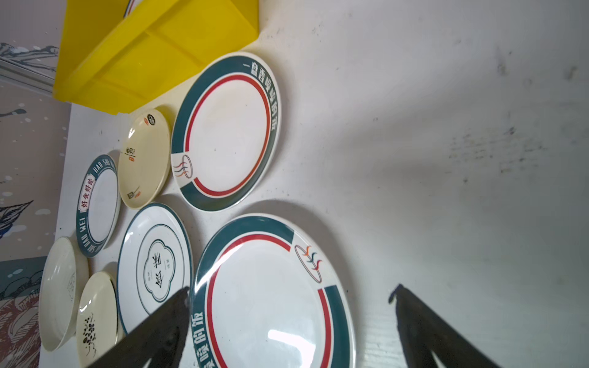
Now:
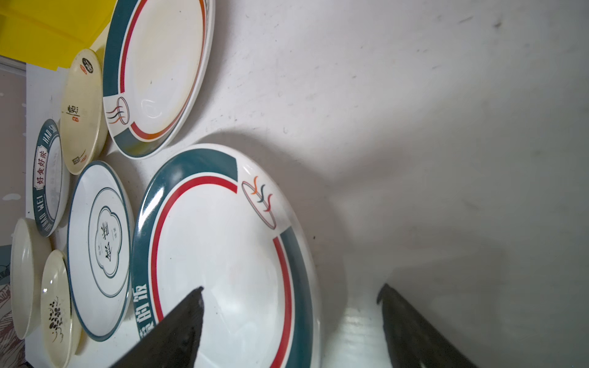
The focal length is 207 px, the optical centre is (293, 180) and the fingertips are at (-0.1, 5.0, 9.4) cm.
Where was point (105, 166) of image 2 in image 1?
[168, 209]
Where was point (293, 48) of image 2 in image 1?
[336, 156]
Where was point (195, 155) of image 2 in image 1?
[258, 220]
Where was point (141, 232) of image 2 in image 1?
[202, 271]
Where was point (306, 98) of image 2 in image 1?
[345, 191]
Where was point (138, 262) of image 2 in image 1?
[197, 293]
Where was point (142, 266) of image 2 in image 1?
[201, 297]
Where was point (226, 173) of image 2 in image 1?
[282, 236]
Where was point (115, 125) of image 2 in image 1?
[180, 178]
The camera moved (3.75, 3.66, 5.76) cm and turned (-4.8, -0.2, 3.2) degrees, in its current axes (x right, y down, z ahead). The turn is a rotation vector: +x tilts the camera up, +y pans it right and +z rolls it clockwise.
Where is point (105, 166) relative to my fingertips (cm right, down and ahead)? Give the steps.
Match in image 1: (168, 209)
Lens distortion: small
With the camera's turn undone = (168, 209) rotated by (4.8, 0.2, -3.2) degrees = (171, 198)
Shift in x = 171 - 105 = 66 px
Pixels from centre = 171 - 293 = -122 px
Depth = (focal length · move right - pixels from centre · move ahead) / shift = (207 · 3.75 - (-122) · 5.76) / 66 = (776.25 - (-702.72)) / 66 = 1478.97 / 66 = 22.4 cm
Right of the camera = (x - centre x) · depth / focal length = (105 - 293) · 22.4 / 207 = -20.3 cm
Down from the camera = (y - centre y) · depth / focal length = (166 - 180) · 22.4 / 207 = -1.5 cm
From the fingertips = (right, down, depth) - fingertips = (-20.3, -1.5, 22.4) - (-0.1, 5.0, 9.4) = (-20.2, -6.5, 13.0) cm
Between the fingers? no
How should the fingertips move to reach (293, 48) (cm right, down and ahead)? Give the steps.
Match in image 1: (336, 156)
Lens distortion: small
With the camera's turn undone = (336, 156) rotated by (4.8, 0.2, -3.2) degrees = (335, 136)
Shift in y = 136 - 48 = 88 px
Pixels from centre = 136 - 180 = -44 px
Depth = (focal length · move down - pixels from centre · move ahead) / shift = (207 · 3.66 - (-44) · 5.76) / 88 = (757.62 - (-253.44)) / 88 = 1011.06 / 88 = 11.5 cm
Right of the camera ≈ 0.0 cm
Down from the camera ≈ -6.9 cm
From the fingertips = (right, down, depth) - fingertips = (0.0, -6.9, 11.5) - (-0.1, 5.0, 9.4) = (0.1, -11.9, 2.1) cm
Between the fingers? no
